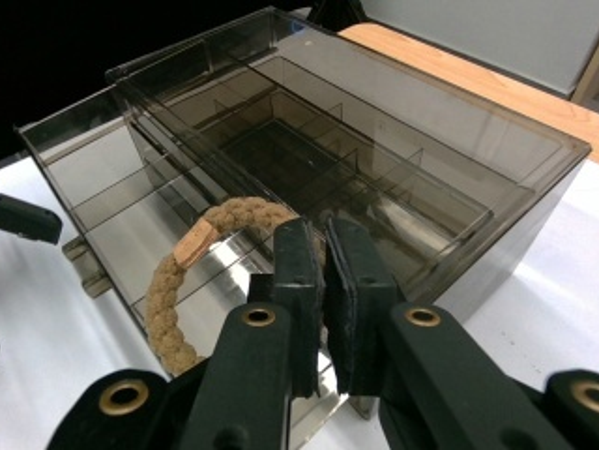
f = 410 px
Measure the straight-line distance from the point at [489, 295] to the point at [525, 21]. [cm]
It's about 129.2 cm.
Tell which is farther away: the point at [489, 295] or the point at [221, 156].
the point at [489, 295]
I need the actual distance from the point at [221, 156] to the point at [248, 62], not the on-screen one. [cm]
Estimated: 14.6 cm.
